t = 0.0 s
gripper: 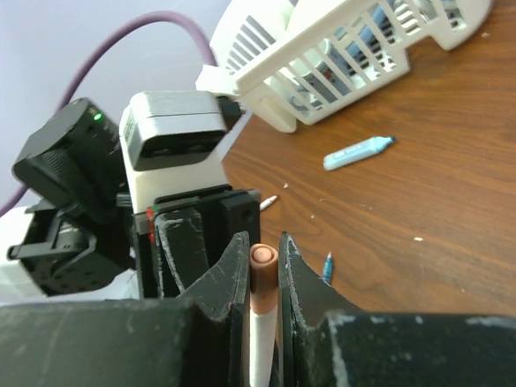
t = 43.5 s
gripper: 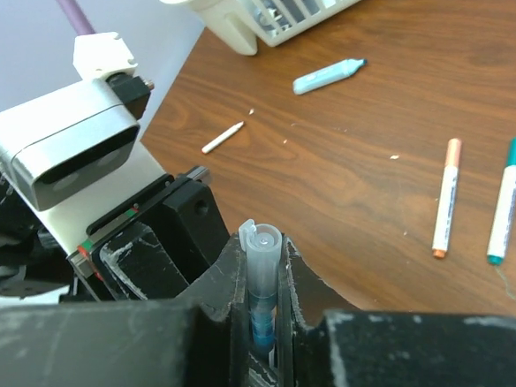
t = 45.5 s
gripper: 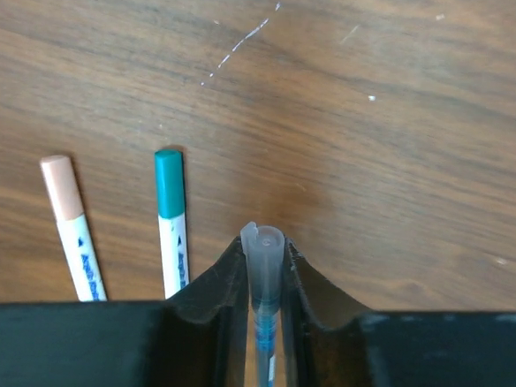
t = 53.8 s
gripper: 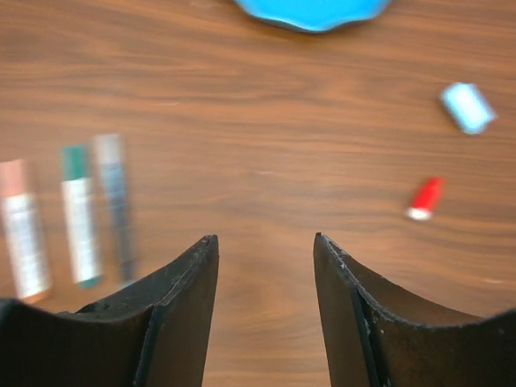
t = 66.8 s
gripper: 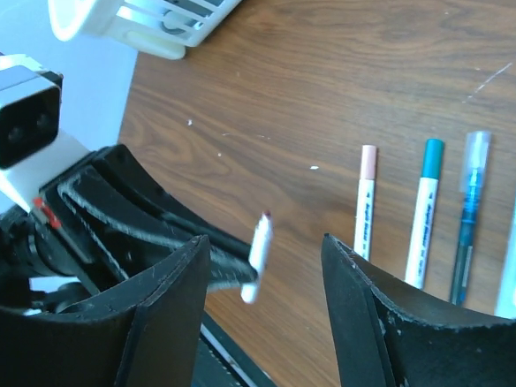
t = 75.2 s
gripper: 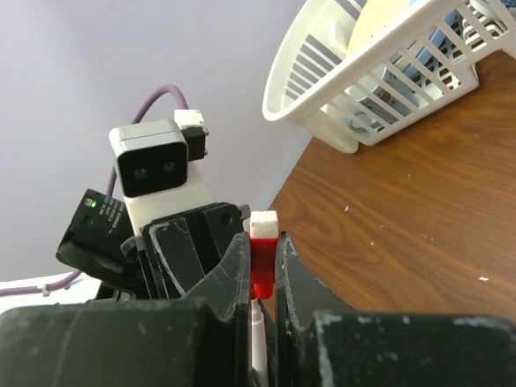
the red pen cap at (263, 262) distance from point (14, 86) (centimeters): 61.6
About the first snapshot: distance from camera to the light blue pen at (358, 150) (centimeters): 45.1
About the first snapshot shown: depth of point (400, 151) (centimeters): 42.1
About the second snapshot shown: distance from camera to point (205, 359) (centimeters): 4.2
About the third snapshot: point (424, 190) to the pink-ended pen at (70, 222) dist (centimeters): 17.0
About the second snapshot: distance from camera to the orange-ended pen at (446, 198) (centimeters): 33.8
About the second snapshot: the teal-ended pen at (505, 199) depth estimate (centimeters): 31.1
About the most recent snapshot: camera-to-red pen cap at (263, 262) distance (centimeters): 13.1
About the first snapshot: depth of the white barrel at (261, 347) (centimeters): 16.2
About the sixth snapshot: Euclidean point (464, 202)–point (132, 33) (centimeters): 57.2
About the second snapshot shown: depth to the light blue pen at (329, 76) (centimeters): 45.7
